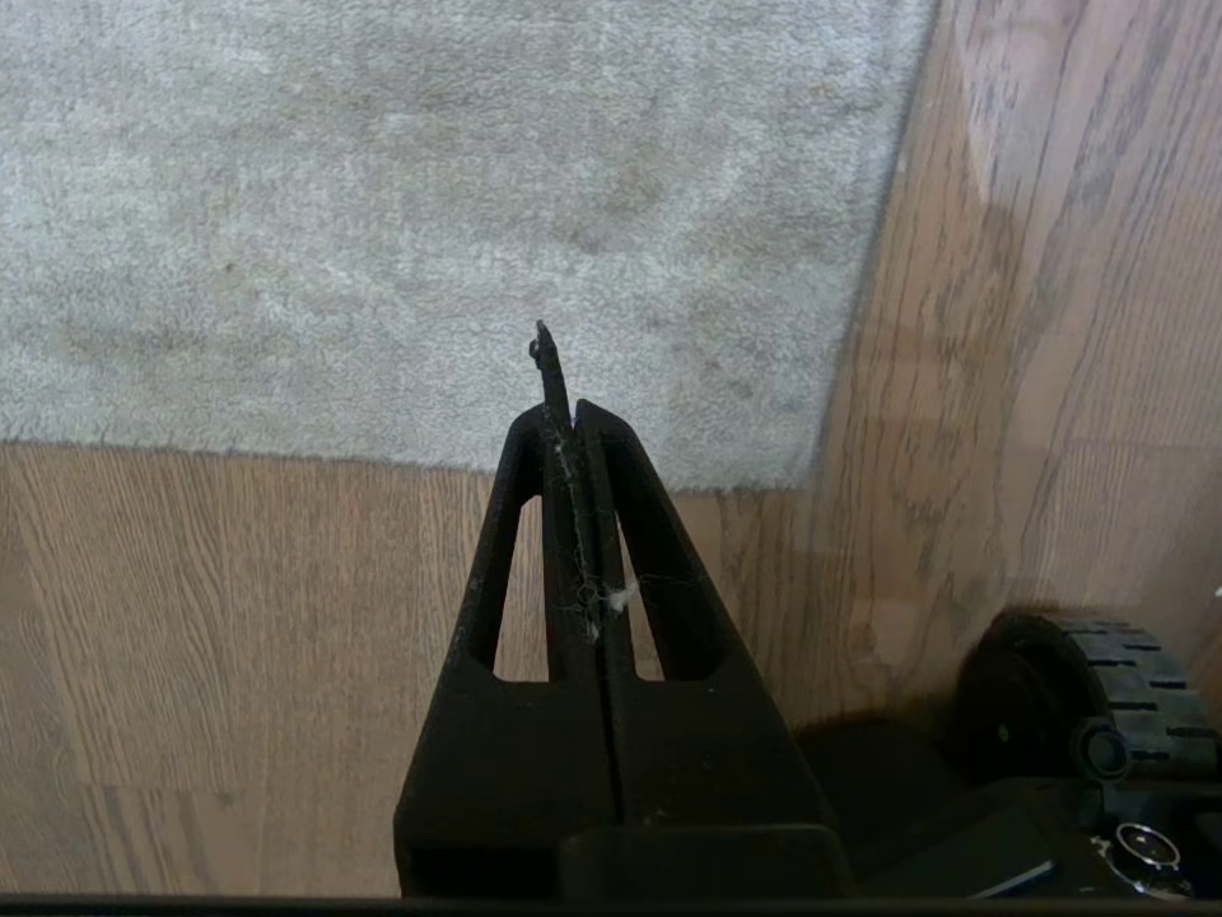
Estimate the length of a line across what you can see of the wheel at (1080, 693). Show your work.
Real span ≈ 13.5 cm
Endpoints: (955, 695), (1194, 693)
Apparent span = sqrt((1194 - 955)^2 + (695 - 693)^2) = 239 px
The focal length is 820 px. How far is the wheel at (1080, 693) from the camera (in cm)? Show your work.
Distance from the camera = focal length * real span / apparent span = 820 * 13.5 / 239 = 46.3 cm
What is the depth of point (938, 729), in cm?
57.5
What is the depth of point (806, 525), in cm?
51.1
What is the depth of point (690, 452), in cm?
47.2
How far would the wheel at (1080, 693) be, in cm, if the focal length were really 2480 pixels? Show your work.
Distance from the camera = focal length * real span / apparent span = 2480 * 13.5 / 239 = 140.1 cm
